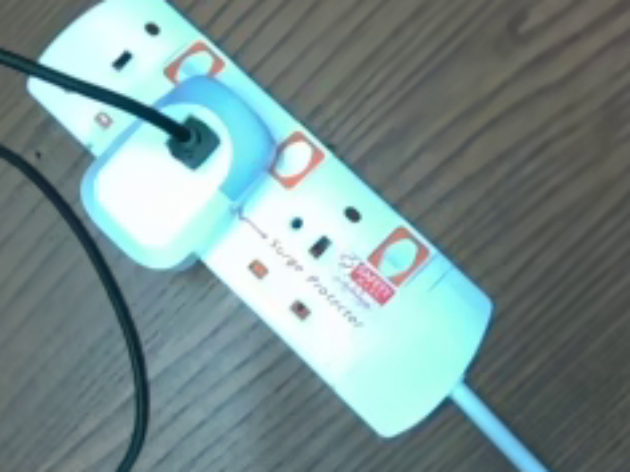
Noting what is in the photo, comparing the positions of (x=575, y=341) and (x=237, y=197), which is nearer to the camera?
(x=237, y=197)

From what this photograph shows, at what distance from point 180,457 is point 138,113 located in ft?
0.51

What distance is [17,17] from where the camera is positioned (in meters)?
0.38

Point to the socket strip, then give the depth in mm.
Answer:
(339, 274), 335 mm

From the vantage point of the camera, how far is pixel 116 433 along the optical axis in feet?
1.16

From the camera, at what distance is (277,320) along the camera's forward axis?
1.098 feet

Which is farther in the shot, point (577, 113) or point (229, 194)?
point (577, 113)

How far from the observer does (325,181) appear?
34.2cm

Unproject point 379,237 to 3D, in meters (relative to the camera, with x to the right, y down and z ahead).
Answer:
(0.022, 0.001, 0.339)

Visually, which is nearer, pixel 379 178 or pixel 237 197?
pixel 237 197

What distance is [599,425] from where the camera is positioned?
35.3 centimetres

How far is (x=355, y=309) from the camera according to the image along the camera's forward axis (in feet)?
1.09

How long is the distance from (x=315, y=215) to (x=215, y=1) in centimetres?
10.6

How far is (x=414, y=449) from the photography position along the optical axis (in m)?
0.35

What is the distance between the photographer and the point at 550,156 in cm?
36.4

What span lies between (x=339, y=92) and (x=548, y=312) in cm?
12.0

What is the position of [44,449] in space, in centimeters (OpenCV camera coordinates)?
(-11.6, 9.1, 35.4)

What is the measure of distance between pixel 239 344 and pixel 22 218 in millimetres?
109
